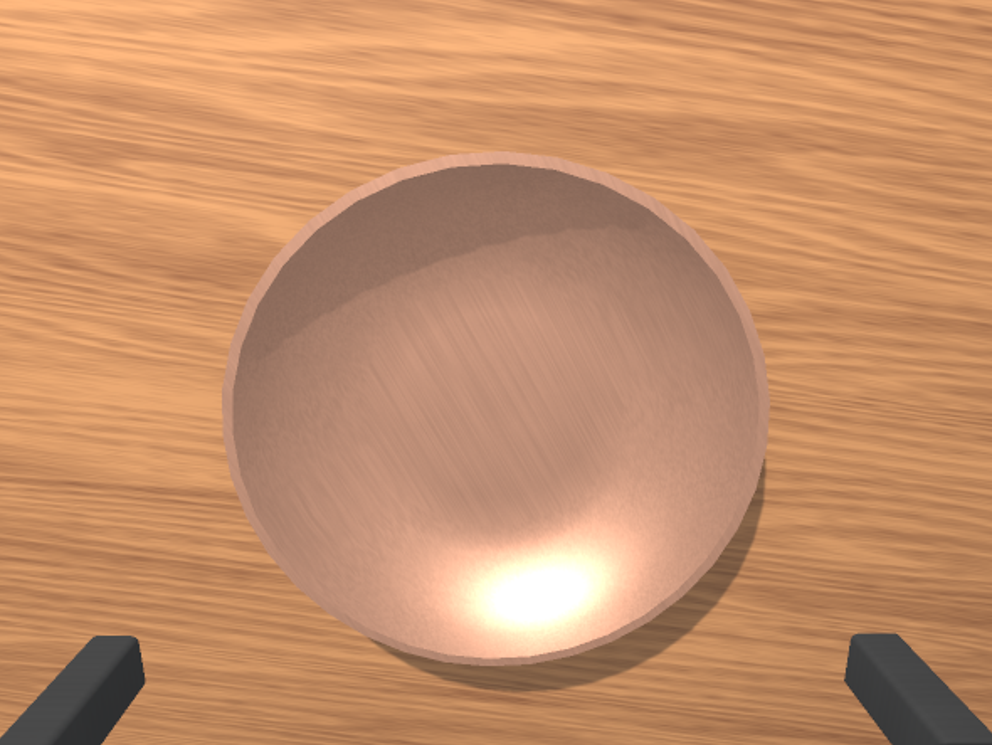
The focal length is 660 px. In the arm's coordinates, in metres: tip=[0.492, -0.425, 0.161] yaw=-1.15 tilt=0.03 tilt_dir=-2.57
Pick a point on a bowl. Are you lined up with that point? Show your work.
Bowl: at (495, 409)
Spot straight below the gripper: (488, 408)
Offset right in the image ≈ 0.002 m
Offset up in the image ≈ -0.001 m
Image right, in the arm's axes = (cos(yaw), sin(yaw)) = (cos(-1.15), sin(-1.15)) = (0.408, -0.913)
Image up, in the arm's axes = (-sin(yaw), cos(yaw)) = (0.913, 0.408)
Move = offset right * image right + offset up * image up = 0.002 * (0.408, -0.913) + (-0.001) * (0.913, 0.408) = (0.000, -0.002) m
Goal = tip + move = (0.492, -0.425) + (0.000, -0.002) = (0.492, -0.427) m
Distance to move = sqrt(0.000^2 + (-0.002)^2) = 0.002 m
Lined up (within 0.02 m)? 0.002 < 0.02, so yes
